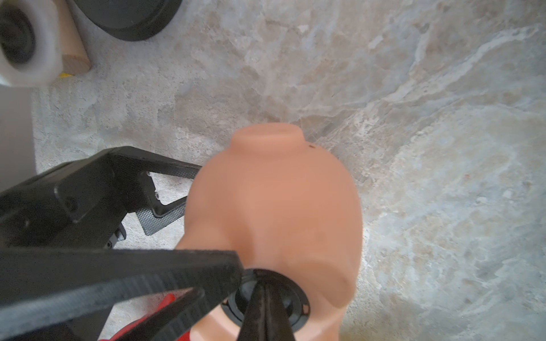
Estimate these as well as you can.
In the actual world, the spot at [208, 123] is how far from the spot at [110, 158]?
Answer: 8.0 cm.
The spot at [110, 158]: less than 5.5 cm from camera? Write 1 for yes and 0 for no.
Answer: 0
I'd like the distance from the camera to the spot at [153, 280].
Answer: 6.1 cm.
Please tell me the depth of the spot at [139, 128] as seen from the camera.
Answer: 19.3 cm.
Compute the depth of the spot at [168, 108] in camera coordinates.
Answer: 18.4 cm.
